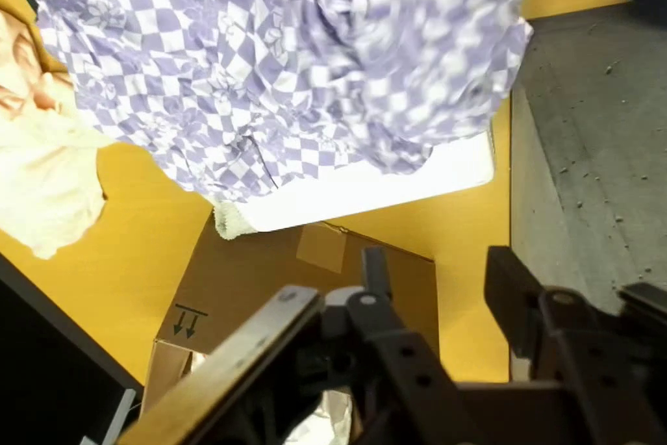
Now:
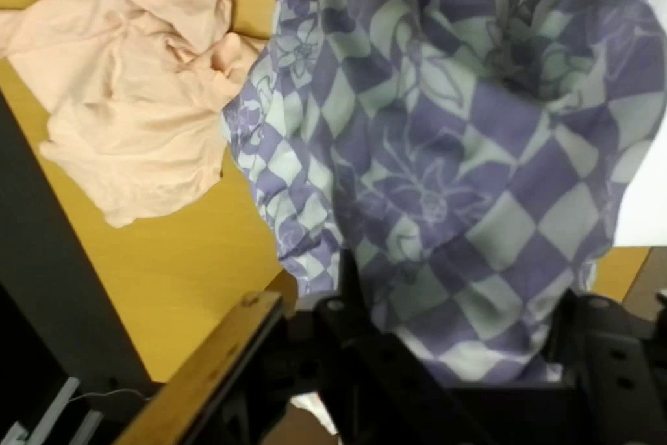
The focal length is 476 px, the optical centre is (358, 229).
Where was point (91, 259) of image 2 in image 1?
[42, 290]
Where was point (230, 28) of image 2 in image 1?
[43, 69]
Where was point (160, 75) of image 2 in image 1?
[2, 123]
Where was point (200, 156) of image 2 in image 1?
[79, 184]
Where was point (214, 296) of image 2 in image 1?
[155, 303]
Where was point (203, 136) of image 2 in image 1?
[72, 166]
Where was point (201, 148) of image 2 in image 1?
[76, 177]
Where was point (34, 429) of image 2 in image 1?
[103, 439]
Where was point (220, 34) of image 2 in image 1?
[34, 77]
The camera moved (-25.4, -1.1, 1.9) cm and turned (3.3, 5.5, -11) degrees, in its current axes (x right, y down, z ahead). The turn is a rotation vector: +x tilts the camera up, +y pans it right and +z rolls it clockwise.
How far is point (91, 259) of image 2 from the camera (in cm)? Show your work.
Same point in image 1: (42, 290)
Lens distortion: small
Corrected for the turn = (42, 290) rotated by (-3.3, -5.5, 11) degrees = (-40, 252)
Shift in x = -40 − 91 = -131 px
Pixels from centre = -40 − 358 = -398 px
Depth = (focal length × move right − pixels from centre × move ahead) ÷ shift = (476 × (-25.4) − (-398) × 1.9) ÷ (-131) = (-12090.4 − (-756.2)) ÷ (-131) = -11334.2 ÷ (-131) = 86.5 cm
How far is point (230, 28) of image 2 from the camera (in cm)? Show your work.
Same point in image 1: (43, 69)
Lens distortion: small
Corrected for the turn = (43, 69) rotated by (-3.3, -5.5, 11) degrees = (18, 25)
Shift in x = 18 − 230 = -212 px
Pixels from centre = 18 − 358 = -340 px
Depth = (focal length × move right − pixels from centre × move ahead) ÷ shift = (476 × (-25.4) − (-340) × 1.9) ÷ (-212) = (-12090.4 − (-646)) ÷ (-212) = -11444.4 ÷ (-212) = 54.0 cm
